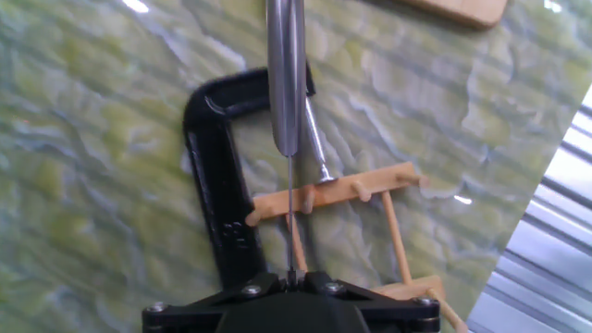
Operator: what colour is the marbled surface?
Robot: Yellowish green with white
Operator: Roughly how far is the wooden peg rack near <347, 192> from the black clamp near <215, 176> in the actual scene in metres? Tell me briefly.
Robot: Around 0.126m, point to point.
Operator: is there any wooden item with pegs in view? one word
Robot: Yes
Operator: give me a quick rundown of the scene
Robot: A C-shaped clamp and a wooden rack with pegs are lying on a marbled surface. A long shiny silver object runs down from the top centre, with dark hardware at the bottom edge. Part of a wooden item shows at the top, and a ridged silvery area is on the right.
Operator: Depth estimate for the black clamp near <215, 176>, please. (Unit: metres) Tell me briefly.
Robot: 0.394m, roughly.
